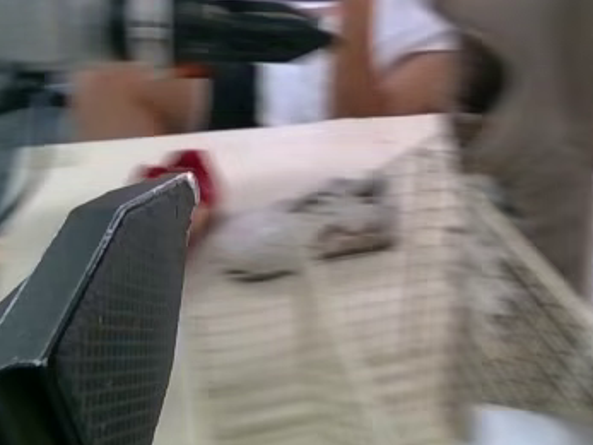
The spot at (385,262) appears at a camera distance of 58.9 cm.
The direct distance between the spot at (224,52) and the spot at (588,26) works out to 22.7 cm.
Measured from the camera, the farther of the spot at (588,26) and the spot at (224,52) is the spot at (224,52).
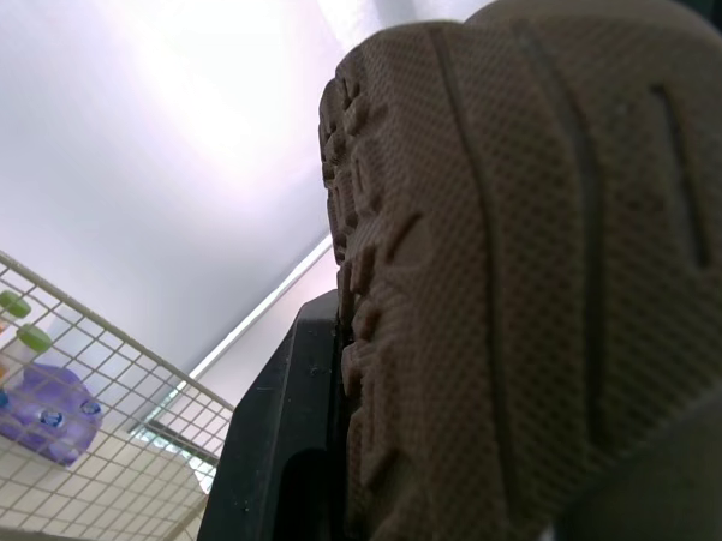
The tread @ (512,281) appears at a camera distance of 6.1 cm.
The direct distance between the tread @ (512,281) and the spot at (482,314) works out to 0.6 cm.
Measured from the camera, the farther of the spot at (41,455) and the spot at (403,70) is the spot at (41,455).
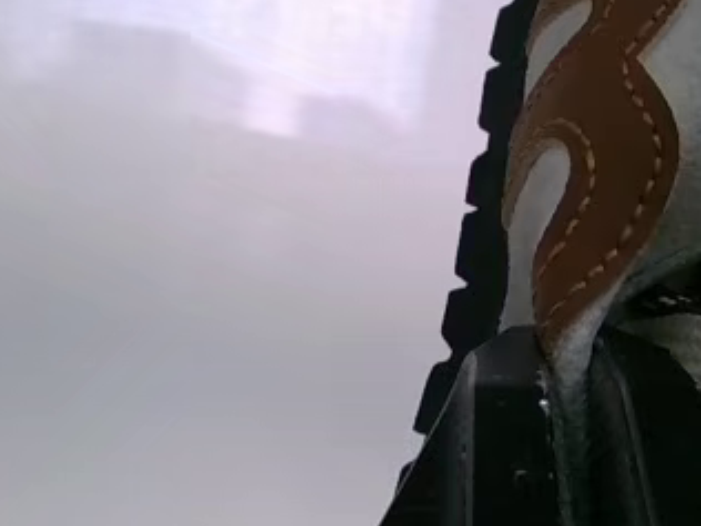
The spot at (418,524) appears at a camera distance of 6.7 cm.
The direct distance between the spot at (604,16) and the spot at (418,524) works out to 6.4 cm.
Measured from the camera, the farther of the spot at (429,500) and the spot at (604,16) is the spot at (604,16).
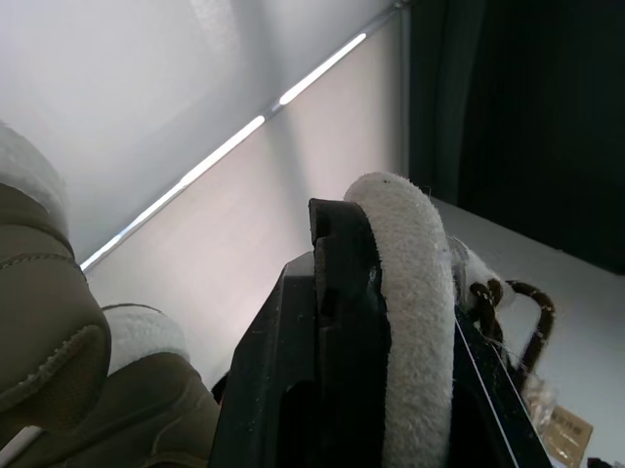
The white shoe @ (415,312) appears at a camera distance of 6.0 cm.
The direct distance between the spot at (317,354) and the white shoe @ (415,312) works out to 1.7 cm.
Measured from the camera, the farther of the spot at (169,202) and the spot at (396,323) is the spot at (169,202).
